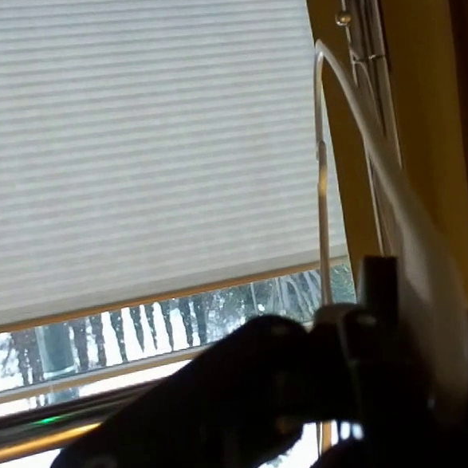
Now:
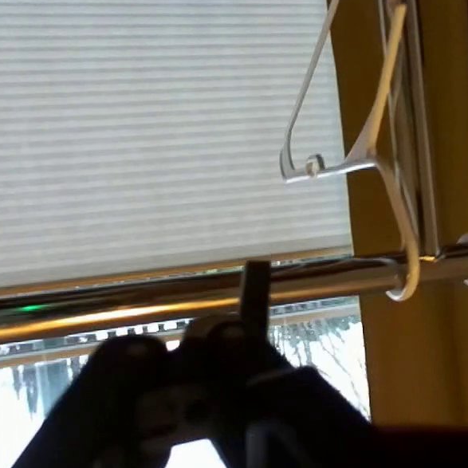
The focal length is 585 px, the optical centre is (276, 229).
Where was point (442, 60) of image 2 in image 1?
[429, 68]
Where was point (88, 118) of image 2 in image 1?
[79, 149]
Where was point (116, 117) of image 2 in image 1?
[107, 146]
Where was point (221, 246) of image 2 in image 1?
[220, 266]
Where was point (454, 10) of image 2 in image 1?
[437, 17]
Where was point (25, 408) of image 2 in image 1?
hidden
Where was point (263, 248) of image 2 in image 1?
[262, 264]
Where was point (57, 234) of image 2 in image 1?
[56, 267]
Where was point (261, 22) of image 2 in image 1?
[245, 40]
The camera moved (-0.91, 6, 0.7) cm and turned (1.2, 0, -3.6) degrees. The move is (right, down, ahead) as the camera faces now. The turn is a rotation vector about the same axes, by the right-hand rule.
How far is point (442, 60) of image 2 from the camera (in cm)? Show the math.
Same point in image 1: (429, 68)
Lens distortion: small
Corrected for the turn = (429, 68) rotated by (-1.2, 0, 3.6) degrees = (438, 91)
Disparity in y = 91 − 60 = 31 px
Pixels from centre = 91 − 229 = -138 px
Depth = (focal length × move down − pixels from centre × move ahead) ÷ disparity = (585 × 6 − (-138) × 0.7) ÷ 31 = (3510 − (-96.6)) ÷ 31 = 3606.6 ÷ 31 = 116.3 cm
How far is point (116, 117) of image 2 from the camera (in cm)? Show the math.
Same point in image 1: (107, 146)
Lens distortion: small
Corrected for the turn = (107, 146) rotated by (-1.2, 0, 3.6) degrees = (113, 148)
Disparity in y = 148 − 117 = 31 px
Pixels from centre = 148 − 229 = -81 px
Depth = (focal length × move down − pixels from centre × move ahead) ÷ disparity = (585 × 6 − (-81) × 0.7) ÷ 31 = (3510 − (-56.7)) ÷ 31 = 3566.7 ÷ 31 = 115.1 cm
